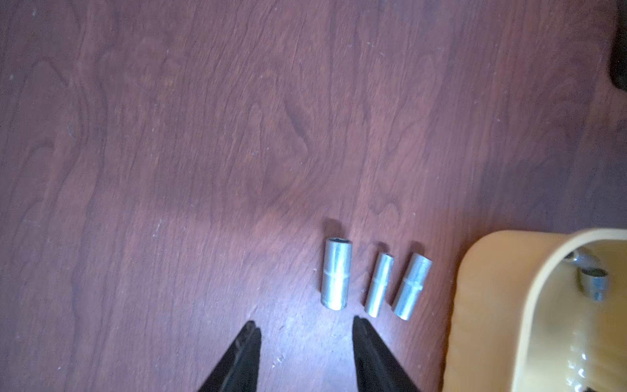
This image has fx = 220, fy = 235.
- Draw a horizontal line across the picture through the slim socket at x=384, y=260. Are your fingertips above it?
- No.
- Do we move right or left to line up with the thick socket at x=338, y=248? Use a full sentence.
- In this image, the thick socket at x=338, y=248 sits on the gripper's right.
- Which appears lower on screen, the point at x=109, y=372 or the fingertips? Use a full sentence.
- The point at x=109, y=372 is lower in the photo.
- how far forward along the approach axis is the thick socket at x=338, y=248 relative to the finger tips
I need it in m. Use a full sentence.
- The approach depth from the fingertips to the thick socket at x=338, y=248 is about 0.063 m.
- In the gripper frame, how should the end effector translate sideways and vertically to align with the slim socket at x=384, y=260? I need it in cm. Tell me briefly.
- Shift 5.7 cm right and 2.9 cm down.
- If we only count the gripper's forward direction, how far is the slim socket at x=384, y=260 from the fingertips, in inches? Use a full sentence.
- Counting only the direction the gripper points, the slim socket at x=384, y=260 is ahead of the jaw tips by 2.7 in.
